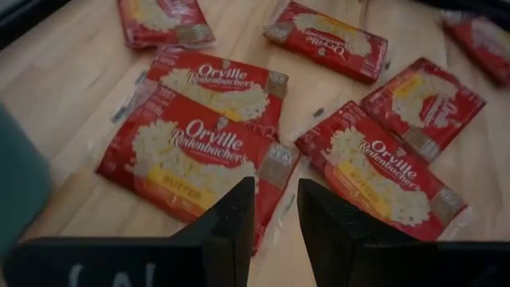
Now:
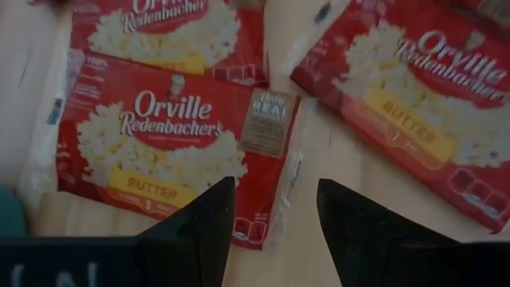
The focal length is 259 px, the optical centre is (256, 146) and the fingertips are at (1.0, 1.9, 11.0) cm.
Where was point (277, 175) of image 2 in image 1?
[278, 199]
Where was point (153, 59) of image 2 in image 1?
[204, 103]
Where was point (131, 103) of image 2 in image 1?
[184, 124]
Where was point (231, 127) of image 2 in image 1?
[253, 160]
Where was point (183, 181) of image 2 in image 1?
[209, 187]
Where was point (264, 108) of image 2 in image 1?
[277, 154]
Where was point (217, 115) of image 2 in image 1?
[244, 149]
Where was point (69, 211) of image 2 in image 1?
[91, 194]
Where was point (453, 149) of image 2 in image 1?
[389, 210]
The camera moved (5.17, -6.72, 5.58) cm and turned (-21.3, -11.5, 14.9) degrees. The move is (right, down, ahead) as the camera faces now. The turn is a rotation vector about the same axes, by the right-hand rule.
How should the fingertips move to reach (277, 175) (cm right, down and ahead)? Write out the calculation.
Match in image 1: (278, 199)
Lens distortion: small
Without the rotation = (278, 199) rotated by (21.3, 11.5, -14.9) degrees = (333, 88)
Parallax in y = 88 - 175 = -87 px
Pixels from centre = 88 - 146 = -58 px
Depth = (focal length · move down - pixels from centre · move ahead) / parallax = (259 · (-6.72) - (-58) · 5.58) / (-87) = (-1740.48 - (-323.64)) / (-87) = -1416.84 / (-87) = 16.3 cm
Right of the camera = (x - centre x) · depth / focal length = (277 - 256) · 16.3 / 259 = 1.3 cm
Down from the camera = (y - centre y) · depth / focal length = (175 - 146) · 16.3 / 259 = 1.8 cm
Offset = (right, down, depth) - fingertips = (1.3, 1.8, 16.3) - (1.0, 1.9, 11.0) = (0.3, -0.1, 5.3) cm
If I closed now, would that point be between the fingertips? no
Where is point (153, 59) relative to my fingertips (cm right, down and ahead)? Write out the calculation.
Match in image 1: (204, 103)
Lens distortion: small
Without the rotation = (204, 103) rotated by (21.3, 11.5, -14.9) degrees = (230, 6)
Parallax in x = 230 - 153 = 77 px
Pixels from centre = 230 - 256 = -26 px
Depth = (focal length · move right - pixels from centre · move ahead) / parallax = (259 · 5.17 - (-26) · 5.58) / 77 = (1339.03 - (-145.08)) / 77 = 1484.11 / 77 = 19.3 cm
Right of the camera = (x - centre x) · depth / focal length = (153 - 256) · 19.3 / 259 = -7.7 cm
Down from the camera = (y - centre y) · depth / focal length = (59 - 146) · 19.3 / 259 = -6.5 cm
Offset = (right, down, depth) - fingertips = (-7.7, -6.5, 19.3) - (1.0, 1.9, 11.0) = (-8.7, -8.4, 8.3) cm
If I closed now, would that point be between the fingertips? no
